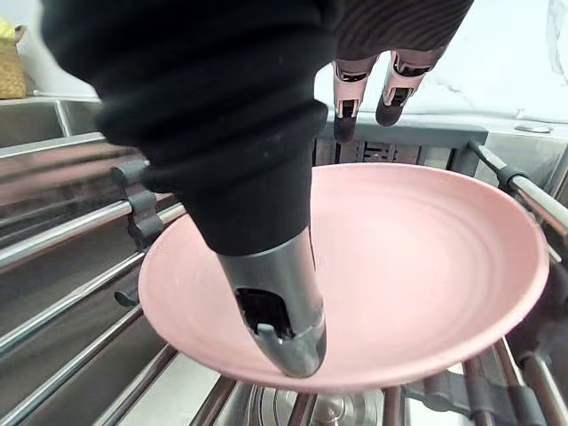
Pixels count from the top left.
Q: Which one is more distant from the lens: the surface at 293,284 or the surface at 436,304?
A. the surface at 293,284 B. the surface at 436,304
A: B
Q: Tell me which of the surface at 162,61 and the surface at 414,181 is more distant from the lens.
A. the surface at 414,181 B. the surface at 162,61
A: A
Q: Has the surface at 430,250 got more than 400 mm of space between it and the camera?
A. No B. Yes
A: A
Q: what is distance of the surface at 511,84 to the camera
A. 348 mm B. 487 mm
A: A
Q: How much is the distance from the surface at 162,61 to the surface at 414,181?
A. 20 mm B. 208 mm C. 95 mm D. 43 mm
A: B
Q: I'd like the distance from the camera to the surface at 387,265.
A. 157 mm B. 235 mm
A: A
